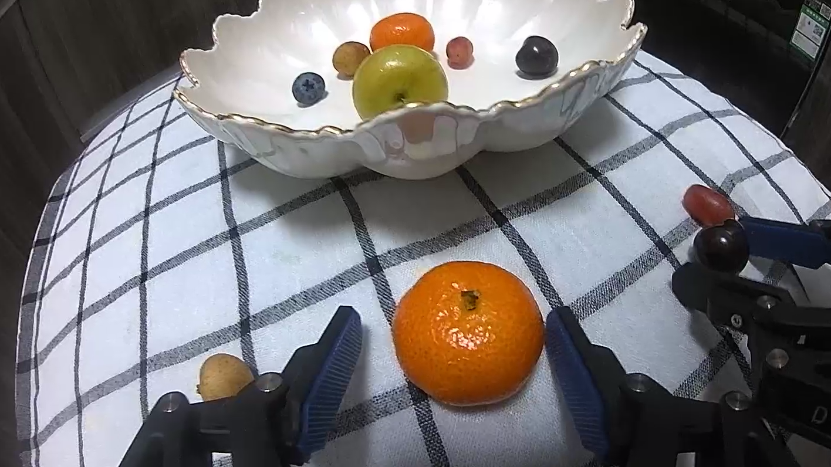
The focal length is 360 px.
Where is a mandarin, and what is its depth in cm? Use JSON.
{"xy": [468, 328], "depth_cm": 9.3}
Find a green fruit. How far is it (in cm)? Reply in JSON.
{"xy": [399, 74], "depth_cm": 15.6}
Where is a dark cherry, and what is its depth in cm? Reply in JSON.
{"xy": [537, 57], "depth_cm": 21.0}
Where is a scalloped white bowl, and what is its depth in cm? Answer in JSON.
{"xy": [237, 95], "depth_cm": 18.6}
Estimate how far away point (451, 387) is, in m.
0.092
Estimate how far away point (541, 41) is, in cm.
21.0
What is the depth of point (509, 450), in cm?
9.8
